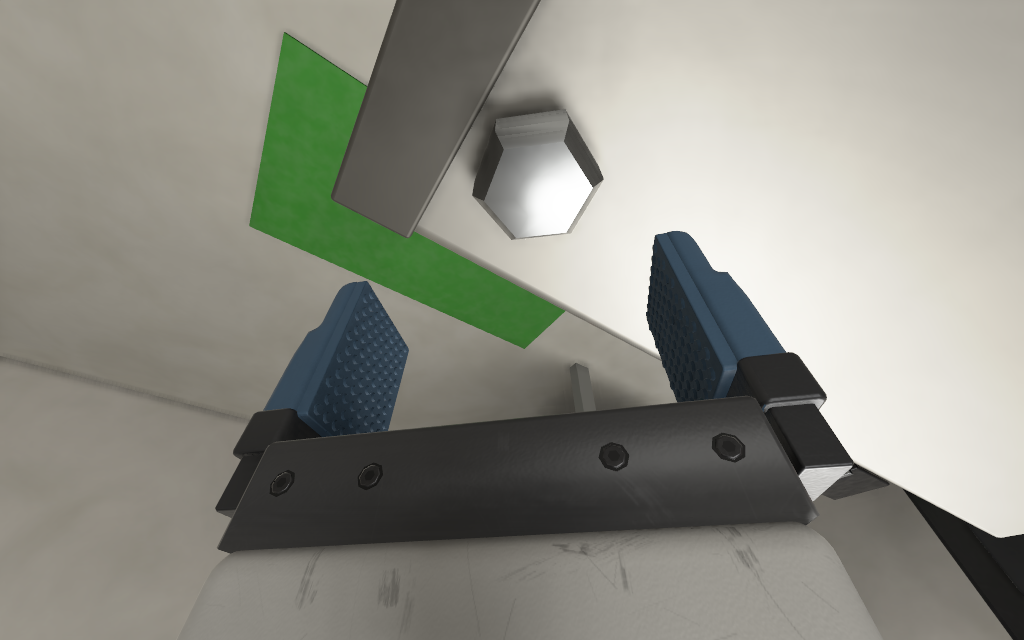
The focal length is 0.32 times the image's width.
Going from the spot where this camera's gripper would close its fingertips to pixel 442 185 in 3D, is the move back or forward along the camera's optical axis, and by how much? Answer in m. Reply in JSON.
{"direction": "forward", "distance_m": 0.078}

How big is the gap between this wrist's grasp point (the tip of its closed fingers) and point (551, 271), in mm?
128

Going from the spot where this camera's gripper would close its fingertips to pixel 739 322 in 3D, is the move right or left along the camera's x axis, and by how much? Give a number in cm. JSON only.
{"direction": "right", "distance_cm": 5.0}

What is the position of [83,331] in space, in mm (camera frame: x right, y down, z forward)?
(-1832, 49, 1546)

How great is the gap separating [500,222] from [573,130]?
0.190 ft

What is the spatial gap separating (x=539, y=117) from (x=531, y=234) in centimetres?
5.7

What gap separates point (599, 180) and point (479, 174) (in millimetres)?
62

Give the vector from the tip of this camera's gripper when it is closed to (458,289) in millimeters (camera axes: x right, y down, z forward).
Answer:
(-203, -108, 1236)

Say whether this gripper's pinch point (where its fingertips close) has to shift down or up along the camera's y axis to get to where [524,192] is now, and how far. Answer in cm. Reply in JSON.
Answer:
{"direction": "up", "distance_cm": 5.7}

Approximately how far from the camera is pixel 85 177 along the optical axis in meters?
1.07

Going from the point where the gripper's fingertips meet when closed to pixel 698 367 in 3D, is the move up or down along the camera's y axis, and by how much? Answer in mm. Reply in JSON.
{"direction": "down", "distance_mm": 19}

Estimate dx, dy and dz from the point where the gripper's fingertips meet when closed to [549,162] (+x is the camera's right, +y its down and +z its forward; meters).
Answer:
(0.017, -0.068, 0.042)

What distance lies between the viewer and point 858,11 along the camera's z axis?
15.5cm

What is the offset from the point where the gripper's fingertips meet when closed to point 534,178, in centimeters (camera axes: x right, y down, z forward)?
(1.0, -6.2, 4.7)

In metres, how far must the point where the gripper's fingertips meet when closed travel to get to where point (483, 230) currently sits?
0.11

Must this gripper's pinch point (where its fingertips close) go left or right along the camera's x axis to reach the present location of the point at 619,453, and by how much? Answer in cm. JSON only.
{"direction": "right", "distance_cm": 1.7}

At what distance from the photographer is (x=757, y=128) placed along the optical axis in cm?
18.8

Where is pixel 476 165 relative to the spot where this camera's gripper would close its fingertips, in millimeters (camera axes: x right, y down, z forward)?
(-20, -79, 70)

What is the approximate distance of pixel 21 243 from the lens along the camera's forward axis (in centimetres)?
123.4

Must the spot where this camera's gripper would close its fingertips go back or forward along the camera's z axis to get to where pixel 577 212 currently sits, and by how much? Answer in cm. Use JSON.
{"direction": "forward", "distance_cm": 6.2}
